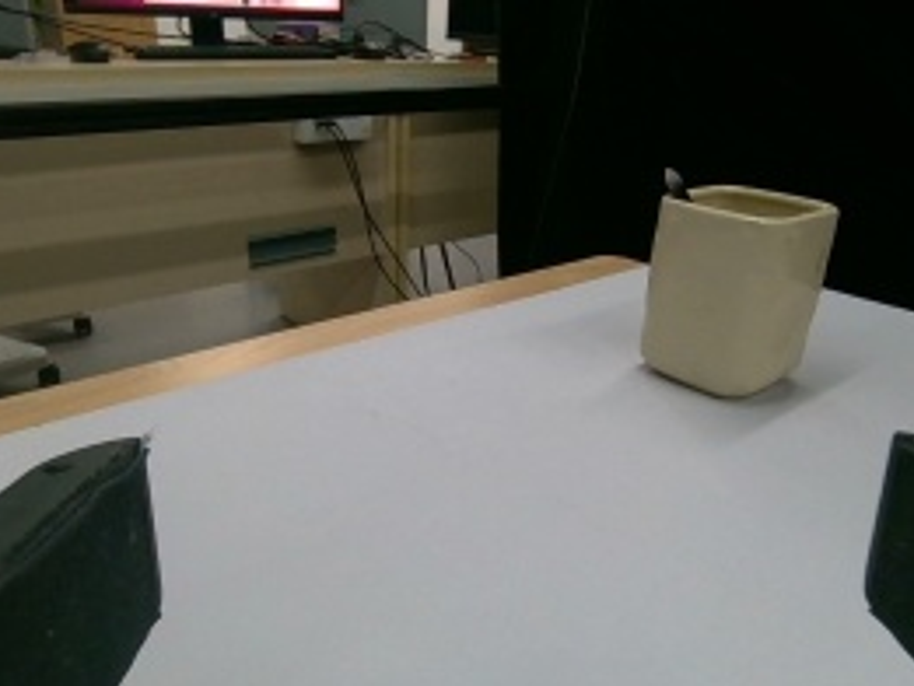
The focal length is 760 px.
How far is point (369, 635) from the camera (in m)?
0.273
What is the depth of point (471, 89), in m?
1.495
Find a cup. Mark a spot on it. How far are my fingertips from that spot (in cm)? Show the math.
Where the fingertips would meet: at (496, 470), depth ≈ 11.4 cm
Cup: at (737, 288), depth ≈ 41.8 cm
Forward = object depth - fingertip depth = 41.8 - 11.4 = 30.4 cm
Right of the fingertips ≈ 15.9 cm
Down from the fingertips ≈ -8.0 cm
Straight-line distance = √(forward² + right² + down²) = √(30.4² + 15.9² + (-8.0)²) = 35.2 cm
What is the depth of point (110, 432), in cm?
40.3
